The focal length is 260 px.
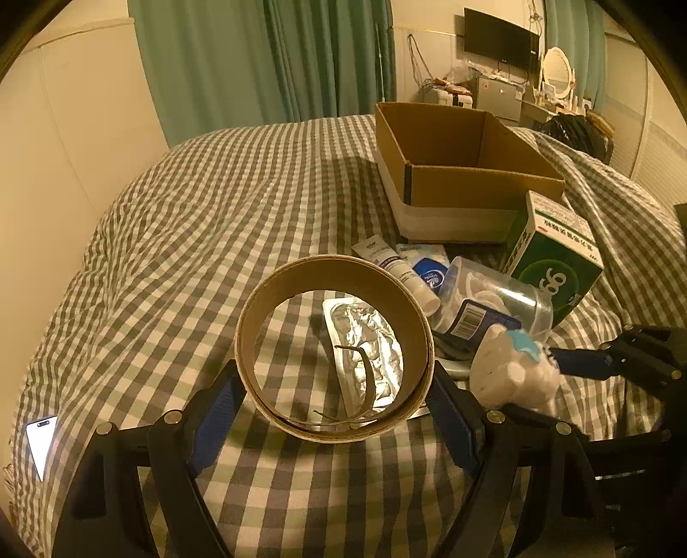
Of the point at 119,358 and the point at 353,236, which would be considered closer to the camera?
the point at 119,358

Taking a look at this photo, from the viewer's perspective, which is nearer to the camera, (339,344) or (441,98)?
(339,344)

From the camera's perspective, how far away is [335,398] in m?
0.156

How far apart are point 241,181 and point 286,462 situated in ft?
1.361

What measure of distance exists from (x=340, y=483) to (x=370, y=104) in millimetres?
2431

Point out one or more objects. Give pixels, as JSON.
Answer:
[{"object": "brown cardboard tape ring", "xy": [332, 348]}]

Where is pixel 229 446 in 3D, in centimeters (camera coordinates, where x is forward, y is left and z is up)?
(11.3, 5.4, -7.8)

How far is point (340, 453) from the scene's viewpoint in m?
0.125

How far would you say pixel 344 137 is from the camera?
457mm

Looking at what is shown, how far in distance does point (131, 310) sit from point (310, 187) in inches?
10.99

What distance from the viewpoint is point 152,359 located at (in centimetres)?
13.3

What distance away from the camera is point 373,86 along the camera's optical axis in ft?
5.460

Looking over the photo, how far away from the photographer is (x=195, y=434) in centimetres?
6.5

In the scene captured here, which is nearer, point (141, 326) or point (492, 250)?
point (141, 326)

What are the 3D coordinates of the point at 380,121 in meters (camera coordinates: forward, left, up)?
(0.295, -0.061, 0.231)

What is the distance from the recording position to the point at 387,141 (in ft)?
0.856

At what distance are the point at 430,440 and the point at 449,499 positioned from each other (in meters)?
0.043

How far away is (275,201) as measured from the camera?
1.103ft
